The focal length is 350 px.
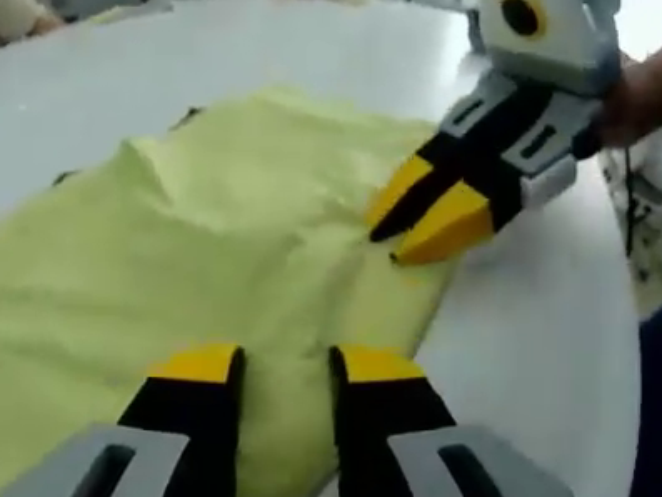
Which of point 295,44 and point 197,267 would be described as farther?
point 295,44

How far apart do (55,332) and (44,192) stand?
11.9cm

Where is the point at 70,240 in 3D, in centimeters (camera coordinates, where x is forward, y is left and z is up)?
(15.1, 13.6, -0.1)

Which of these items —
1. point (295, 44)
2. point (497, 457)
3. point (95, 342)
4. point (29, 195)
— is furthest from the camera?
point (295, 44)

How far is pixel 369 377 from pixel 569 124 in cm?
15.9

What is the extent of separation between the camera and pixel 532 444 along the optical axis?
0.387ft

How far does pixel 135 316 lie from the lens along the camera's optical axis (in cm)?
13.3

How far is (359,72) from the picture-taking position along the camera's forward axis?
1.345ft

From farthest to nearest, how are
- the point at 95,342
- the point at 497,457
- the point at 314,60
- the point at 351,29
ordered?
the point at 351,29 > the point at 314,60 > the point at 95,342 > the point at 497,457

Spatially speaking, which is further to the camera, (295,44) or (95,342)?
(295,44)

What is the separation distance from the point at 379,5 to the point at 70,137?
4.096 ft

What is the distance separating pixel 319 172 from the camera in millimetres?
231

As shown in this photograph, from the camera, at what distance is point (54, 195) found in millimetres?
174

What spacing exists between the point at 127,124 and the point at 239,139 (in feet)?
0.351

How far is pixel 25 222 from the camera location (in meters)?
0.152

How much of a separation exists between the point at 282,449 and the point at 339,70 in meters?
0.418

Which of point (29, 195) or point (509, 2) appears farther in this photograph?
point (29, 195)

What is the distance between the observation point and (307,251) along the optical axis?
0.177 metres

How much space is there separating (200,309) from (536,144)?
182mm

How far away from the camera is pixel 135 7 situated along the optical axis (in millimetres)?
707

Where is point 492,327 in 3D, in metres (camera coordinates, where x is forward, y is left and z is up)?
(0.161, -0.081, -0.041)

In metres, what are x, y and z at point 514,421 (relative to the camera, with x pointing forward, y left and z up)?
(0.126, -0.080, -0.077)

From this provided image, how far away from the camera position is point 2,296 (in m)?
0.115
